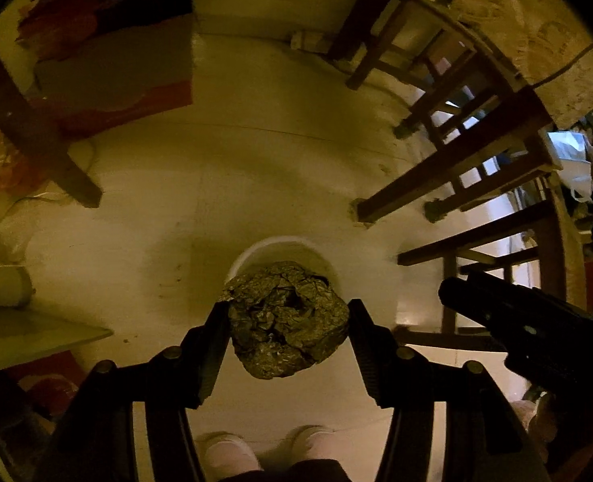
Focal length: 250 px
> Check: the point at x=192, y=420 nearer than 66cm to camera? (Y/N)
Y.
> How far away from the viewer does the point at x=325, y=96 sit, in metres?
Roughly 0.680m from the viewpoint.
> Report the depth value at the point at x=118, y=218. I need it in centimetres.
It's 42.7cm away.
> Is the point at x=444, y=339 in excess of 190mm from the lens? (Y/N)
Y.
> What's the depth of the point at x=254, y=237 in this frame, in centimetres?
51.6cm or so.
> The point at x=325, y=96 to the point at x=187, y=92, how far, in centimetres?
Approximately 41.4cm.
